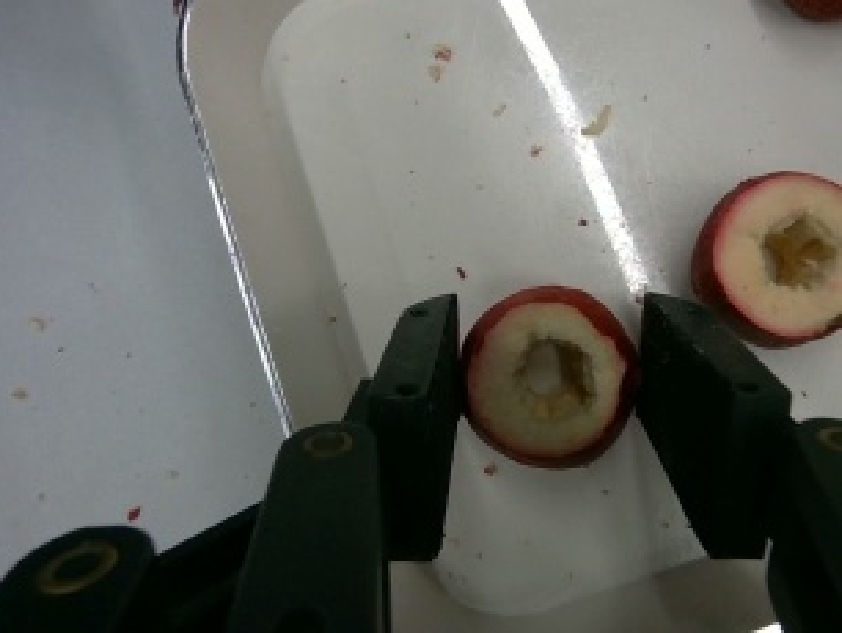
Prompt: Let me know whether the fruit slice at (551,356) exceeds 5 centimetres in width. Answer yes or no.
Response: No

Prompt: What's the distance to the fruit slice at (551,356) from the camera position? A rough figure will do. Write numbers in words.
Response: Nine centimetres

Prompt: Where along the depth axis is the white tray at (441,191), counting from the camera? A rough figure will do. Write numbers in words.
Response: Twelve centimetres

